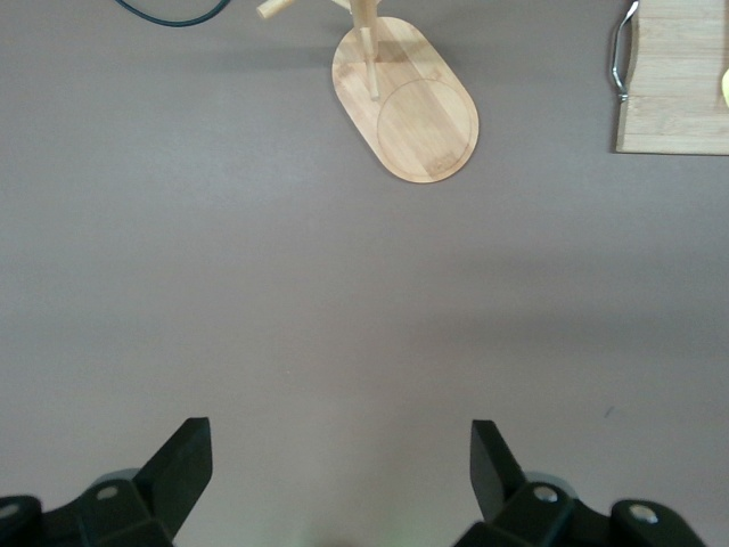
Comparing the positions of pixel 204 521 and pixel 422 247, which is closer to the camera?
pixel 422 247

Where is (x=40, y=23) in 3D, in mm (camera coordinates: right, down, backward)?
(-420, -327, -563)

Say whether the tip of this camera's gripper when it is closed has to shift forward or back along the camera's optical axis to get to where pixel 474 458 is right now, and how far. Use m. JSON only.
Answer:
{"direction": "back", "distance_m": 0.020}

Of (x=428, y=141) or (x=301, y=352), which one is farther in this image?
(x=301, y=352)

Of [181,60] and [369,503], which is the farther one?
[369,503]

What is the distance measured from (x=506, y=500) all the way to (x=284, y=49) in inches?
23.02

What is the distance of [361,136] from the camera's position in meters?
0.574

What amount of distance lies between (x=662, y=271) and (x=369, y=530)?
56.3 cm

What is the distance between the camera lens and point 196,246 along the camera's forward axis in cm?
60.4

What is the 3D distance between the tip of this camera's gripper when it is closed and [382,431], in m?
0.504

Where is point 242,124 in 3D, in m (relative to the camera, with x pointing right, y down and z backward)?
(-0.165, -0.201, -0.576)

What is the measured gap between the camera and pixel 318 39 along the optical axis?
556 mm

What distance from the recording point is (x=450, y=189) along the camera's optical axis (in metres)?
0.582

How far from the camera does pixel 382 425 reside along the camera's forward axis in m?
0.639

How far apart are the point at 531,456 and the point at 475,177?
0.409 meters

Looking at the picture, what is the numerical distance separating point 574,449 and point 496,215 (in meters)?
0.360

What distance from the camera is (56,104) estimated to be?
57.9cm

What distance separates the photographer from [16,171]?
1.950 feet

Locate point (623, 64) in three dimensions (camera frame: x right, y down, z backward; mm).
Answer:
(320, -268, -547)

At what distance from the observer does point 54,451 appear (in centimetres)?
66.2

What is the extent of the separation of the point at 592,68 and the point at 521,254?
249 mm

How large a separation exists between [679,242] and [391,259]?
0.386m

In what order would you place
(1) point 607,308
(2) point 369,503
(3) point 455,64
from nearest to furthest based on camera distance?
(3) point 455,64 → (1) point 607,308 → (2) point 369,503

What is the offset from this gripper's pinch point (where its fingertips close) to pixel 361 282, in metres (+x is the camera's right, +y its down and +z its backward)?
(0.002, -0.057, -0.441)

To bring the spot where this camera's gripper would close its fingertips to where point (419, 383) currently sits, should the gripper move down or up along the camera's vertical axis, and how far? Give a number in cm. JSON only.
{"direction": "down", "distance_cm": 8.7}

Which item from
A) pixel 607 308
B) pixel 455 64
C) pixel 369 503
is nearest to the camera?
pixel 455 64

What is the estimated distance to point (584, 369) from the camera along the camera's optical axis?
2.024ft
